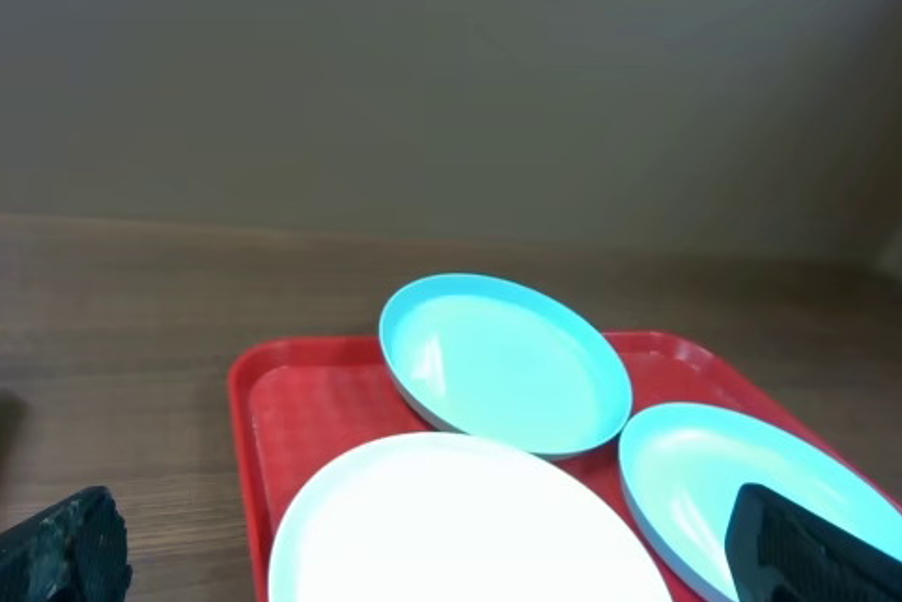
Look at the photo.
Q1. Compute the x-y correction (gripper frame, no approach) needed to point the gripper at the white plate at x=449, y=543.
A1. right by 1.2 centimeters, down by 17.5 centimeters

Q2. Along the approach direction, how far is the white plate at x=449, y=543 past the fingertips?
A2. 15.5 centimeters

